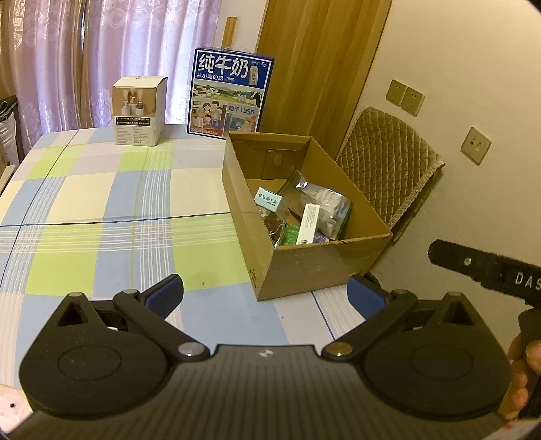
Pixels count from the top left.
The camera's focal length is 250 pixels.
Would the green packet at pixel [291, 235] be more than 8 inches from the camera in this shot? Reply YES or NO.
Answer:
YES
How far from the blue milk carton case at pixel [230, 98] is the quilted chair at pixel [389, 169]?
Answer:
579 millimetres
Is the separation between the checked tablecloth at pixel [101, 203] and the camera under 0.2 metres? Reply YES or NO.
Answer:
NO
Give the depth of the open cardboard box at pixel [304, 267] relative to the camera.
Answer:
350 millimetres
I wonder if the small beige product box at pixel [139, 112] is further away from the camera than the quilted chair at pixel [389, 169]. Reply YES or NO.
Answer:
NO
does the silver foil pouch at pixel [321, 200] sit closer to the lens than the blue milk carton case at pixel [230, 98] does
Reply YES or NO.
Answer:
YES
